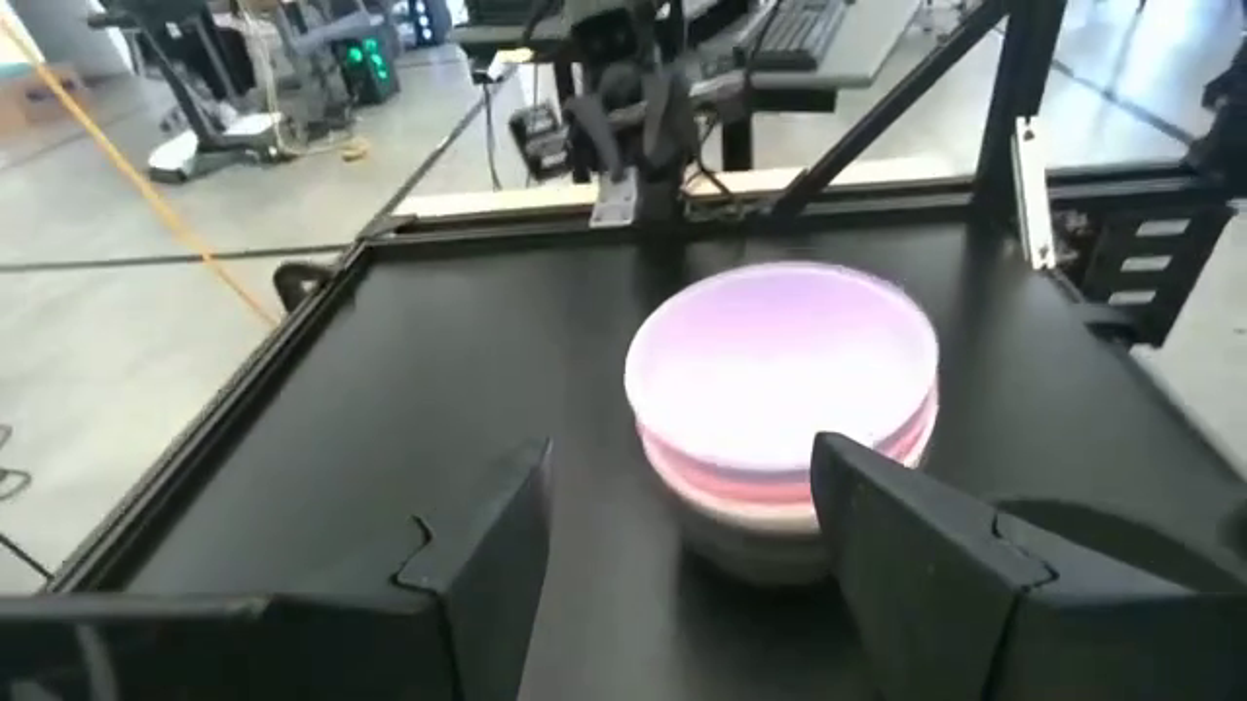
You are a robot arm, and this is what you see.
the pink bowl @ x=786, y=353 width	15 centimetres.
